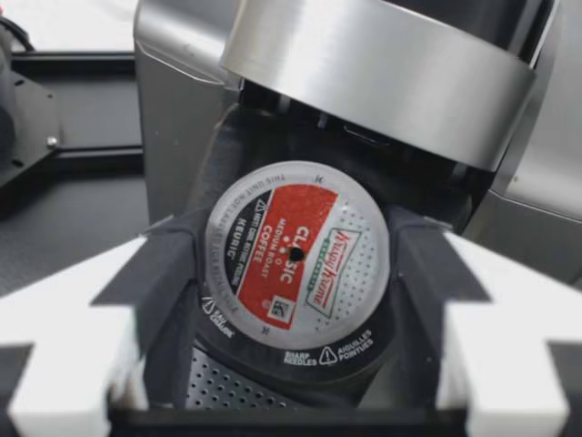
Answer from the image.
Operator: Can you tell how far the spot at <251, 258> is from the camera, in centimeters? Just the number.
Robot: 12.4
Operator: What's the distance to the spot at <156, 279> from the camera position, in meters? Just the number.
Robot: 0.082
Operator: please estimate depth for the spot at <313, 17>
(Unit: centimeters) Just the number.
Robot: 16.0
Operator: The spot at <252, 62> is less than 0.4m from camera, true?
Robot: yes
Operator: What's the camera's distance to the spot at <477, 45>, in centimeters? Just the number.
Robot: 15.9
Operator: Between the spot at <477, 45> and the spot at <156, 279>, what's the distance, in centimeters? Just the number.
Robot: 11.9
